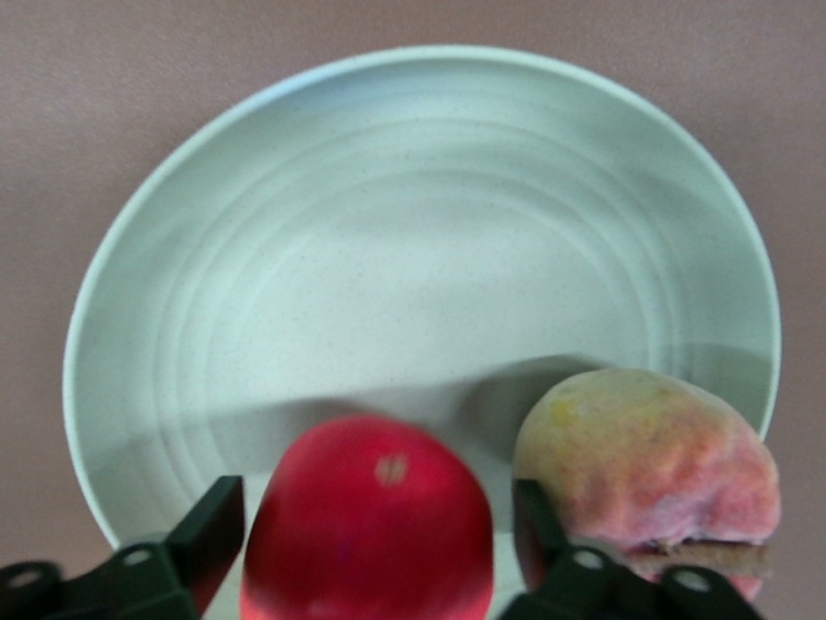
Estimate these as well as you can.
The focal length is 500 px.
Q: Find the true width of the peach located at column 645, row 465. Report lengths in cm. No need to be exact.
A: The breadth of the peach located at column 645, row 465 is about 5 centimeters.
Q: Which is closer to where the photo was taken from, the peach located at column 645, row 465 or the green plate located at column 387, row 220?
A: Measured from the camera, the closer of the peach located at column 645, row 465 and the green plate located at column 387, row 220 is the peach.
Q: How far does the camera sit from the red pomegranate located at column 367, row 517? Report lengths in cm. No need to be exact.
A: From the viewpoint of this photo, the red pomegranate located at column 367, row 517 is 13 centimeters away.
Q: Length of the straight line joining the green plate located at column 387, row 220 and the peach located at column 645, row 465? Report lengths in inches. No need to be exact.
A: The green plate located at column 387, row 220 and the peach located at column 645, row 465 sit about 4 inches from each other.
